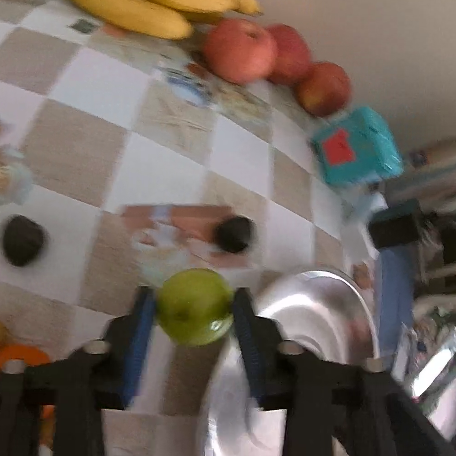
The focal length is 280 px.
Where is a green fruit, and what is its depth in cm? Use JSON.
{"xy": [193, 299], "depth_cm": 10.7}
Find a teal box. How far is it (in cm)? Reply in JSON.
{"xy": [356, 149], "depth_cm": 26.4}
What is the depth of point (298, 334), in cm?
22.6
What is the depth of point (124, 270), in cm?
16.9
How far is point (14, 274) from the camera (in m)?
0.14
